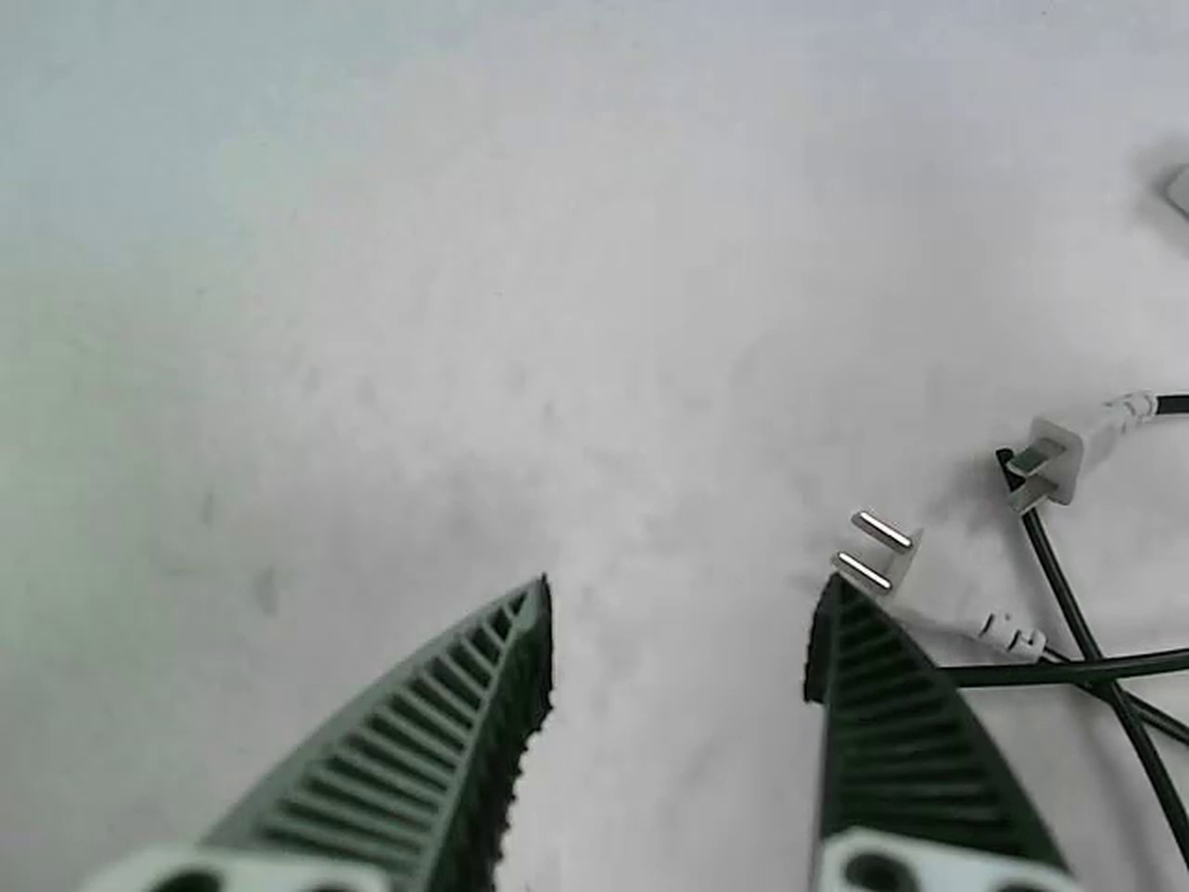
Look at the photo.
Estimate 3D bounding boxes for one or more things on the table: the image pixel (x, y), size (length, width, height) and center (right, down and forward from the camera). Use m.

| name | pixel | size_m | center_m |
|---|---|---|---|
| white plastic object | [1065, 446] | [0.053, 0.020, 0.015] | [0.132, -0.003, 0.228] |

